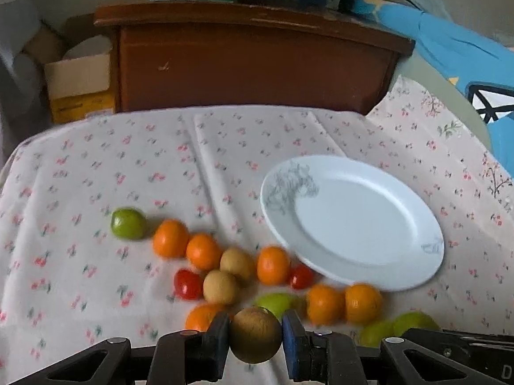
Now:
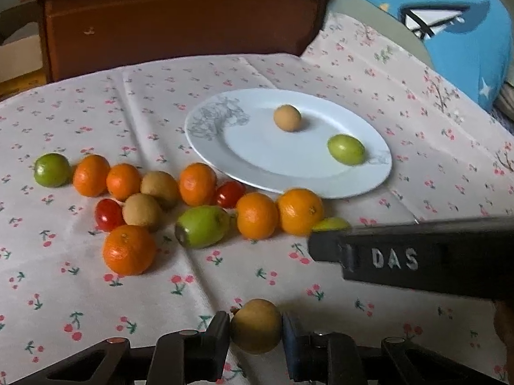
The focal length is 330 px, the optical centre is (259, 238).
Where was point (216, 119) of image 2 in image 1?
[289, 189]
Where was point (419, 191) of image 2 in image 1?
[463, 280]
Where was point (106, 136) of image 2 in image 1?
[180, 189]
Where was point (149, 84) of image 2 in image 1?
[221, 133]
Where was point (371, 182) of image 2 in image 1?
[425, 274]
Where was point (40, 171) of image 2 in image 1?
[118, 223]
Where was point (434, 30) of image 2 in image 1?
[498, 114]
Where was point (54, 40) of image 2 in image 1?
[127, 70]
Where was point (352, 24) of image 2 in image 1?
[419, 91]
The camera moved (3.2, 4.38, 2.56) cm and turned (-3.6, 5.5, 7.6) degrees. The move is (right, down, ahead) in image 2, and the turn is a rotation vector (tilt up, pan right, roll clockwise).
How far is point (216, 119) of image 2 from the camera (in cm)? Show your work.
In image 1: (289, 189)
Lens distortion: too large to triangulate
Depth by eye ≈ 31.0 cm
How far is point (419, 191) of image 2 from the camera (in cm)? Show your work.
In image 1: (463, 280)
Lens distortion: too large to triangulate
Depth by eye ≈ 29.2 cm
